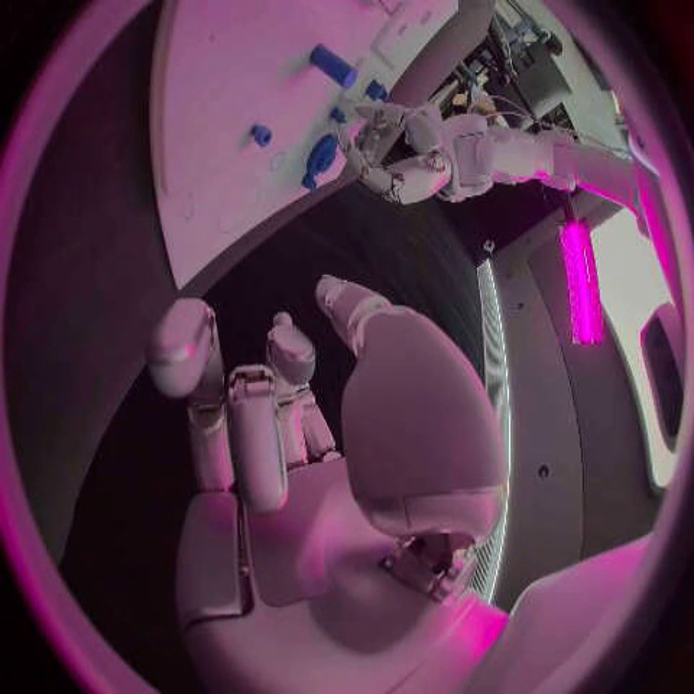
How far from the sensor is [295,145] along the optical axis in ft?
0.63

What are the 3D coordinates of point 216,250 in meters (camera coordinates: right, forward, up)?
(-0.156, 0.206, 0.097)

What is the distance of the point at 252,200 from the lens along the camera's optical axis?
0.674 ft

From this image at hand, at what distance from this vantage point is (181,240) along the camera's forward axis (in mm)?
142

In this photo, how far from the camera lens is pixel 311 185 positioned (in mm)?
282

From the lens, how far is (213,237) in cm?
18.6

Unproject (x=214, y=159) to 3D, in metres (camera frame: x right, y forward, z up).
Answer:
(-0.106, 0.115, 0.126)

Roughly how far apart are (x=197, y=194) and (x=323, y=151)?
19.5 centimetres

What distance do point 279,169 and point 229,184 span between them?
0.272 ft

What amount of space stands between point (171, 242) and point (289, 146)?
0.526ft

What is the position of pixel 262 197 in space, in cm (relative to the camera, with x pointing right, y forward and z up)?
(-10.3, 22.0, 15.9)

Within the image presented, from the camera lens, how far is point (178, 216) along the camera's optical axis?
0.12m

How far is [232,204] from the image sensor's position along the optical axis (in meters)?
0.18

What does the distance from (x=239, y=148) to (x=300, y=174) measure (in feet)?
0.48

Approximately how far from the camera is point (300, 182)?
0.28 meters

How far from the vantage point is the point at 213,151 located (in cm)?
10.8
